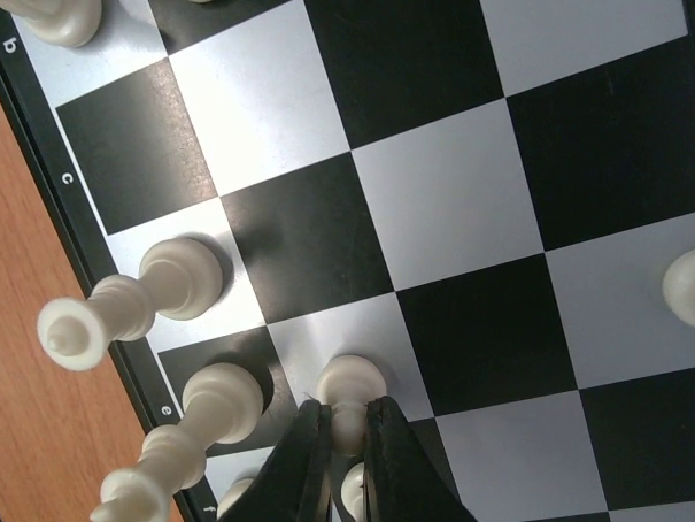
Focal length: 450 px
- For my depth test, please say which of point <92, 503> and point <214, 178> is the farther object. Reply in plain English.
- The more distant is point <92, 503>.
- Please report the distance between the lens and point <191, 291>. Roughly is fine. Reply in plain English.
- Maybe 97 millimeters.
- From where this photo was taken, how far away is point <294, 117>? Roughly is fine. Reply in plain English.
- Roughly 94 millimeters.
